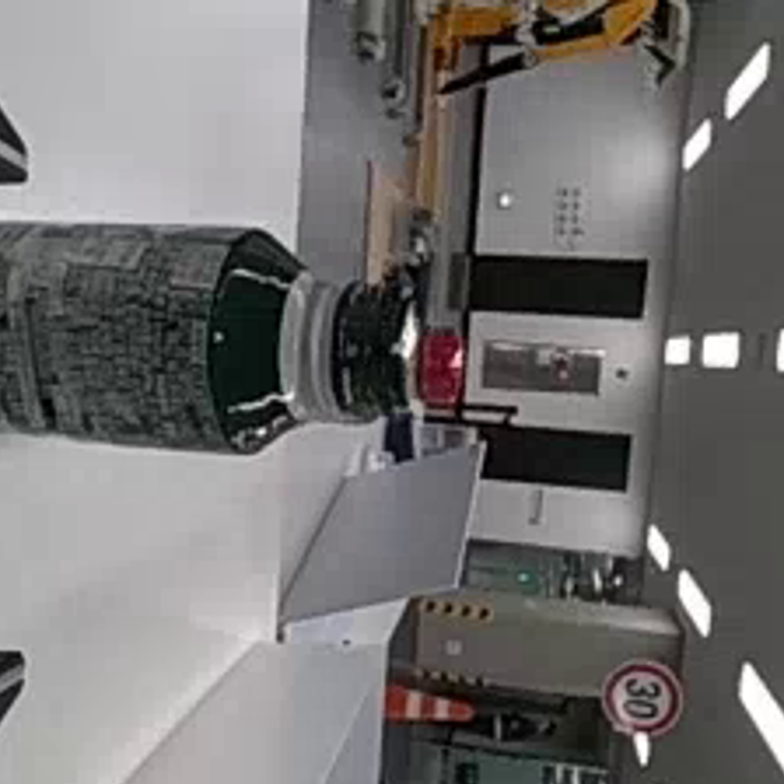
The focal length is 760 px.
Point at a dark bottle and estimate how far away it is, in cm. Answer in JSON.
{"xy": [138, 337], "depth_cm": 19.8}
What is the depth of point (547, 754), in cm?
1010.2
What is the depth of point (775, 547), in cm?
527.3
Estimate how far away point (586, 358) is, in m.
10.480
